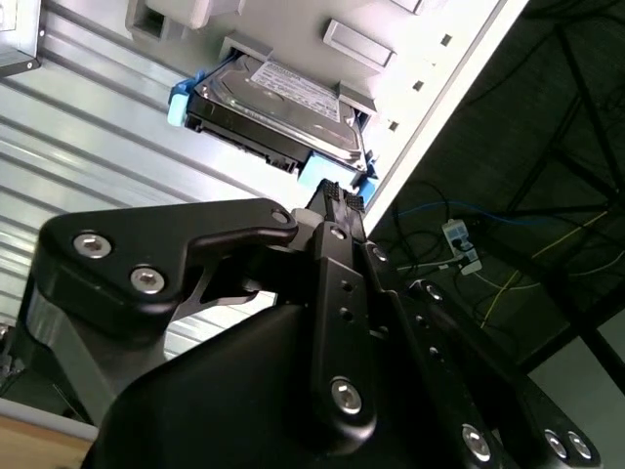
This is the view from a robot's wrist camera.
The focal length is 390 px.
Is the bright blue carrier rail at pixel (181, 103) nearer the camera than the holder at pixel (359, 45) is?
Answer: Yes.
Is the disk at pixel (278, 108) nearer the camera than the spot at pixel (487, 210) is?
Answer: Yes.
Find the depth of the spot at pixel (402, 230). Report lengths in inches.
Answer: 54.0 inches.
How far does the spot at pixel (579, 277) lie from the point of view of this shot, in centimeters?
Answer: 143.0 centimeters.
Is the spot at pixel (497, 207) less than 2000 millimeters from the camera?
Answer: Yes.
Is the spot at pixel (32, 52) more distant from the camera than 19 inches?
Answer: No.
